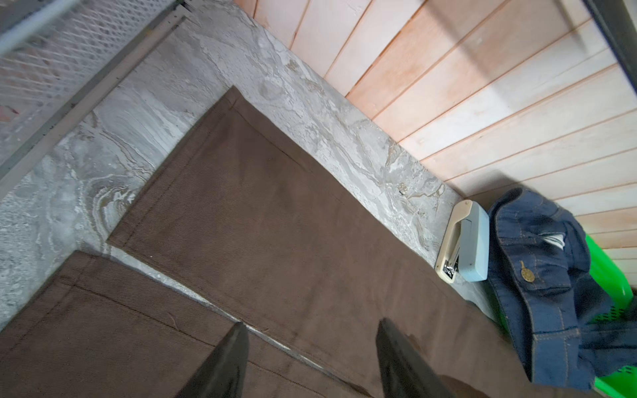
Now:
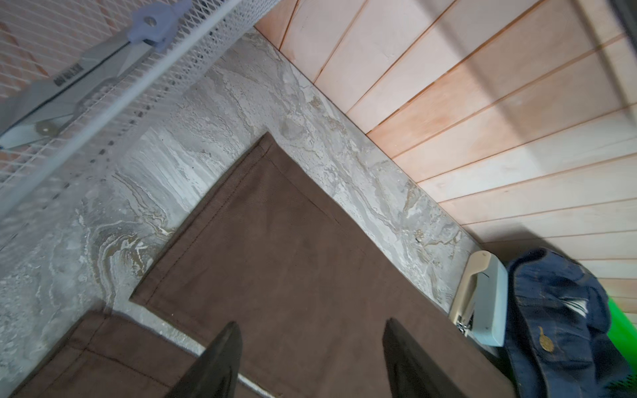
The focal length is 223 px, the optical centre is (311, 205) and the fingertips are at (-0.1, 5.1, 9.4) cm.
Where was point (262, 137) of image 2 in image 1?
[228, 91]
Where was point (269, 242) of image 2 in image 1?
[243, 190]
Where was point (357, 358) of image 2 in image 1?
[340, 296]
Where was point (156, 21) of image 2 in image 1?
out of view
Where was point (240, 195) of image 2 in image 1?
[210, 145]
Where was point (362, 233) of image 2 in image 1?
[337, 183]
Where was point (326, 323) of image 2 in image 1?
[310, 266]
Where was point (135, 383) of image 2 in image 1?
[125, 317]
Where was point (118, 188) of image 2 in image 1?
[107, 144]
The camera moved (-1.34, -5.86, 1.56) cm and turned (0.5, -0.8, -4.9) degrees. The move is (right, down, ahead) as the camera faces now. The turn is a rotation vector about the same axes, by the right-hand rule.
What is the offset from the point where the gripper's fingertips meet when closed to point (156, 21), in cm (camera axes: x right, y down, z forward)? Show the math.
Match in image 1: out of view, so can't triangulate
Depth by eye ~ 12.5 cm
Right of the camera ~ -8.7 cm
Down from the camera ~ -9.7 cm
From the fingertips = (right, down, depth) - fingertips = (-8.7, -9.7, 12.5) - (-0.1, 5.1, 9.4) = (-8.6, -14.8, 3.1) cm
Between the fingers? no
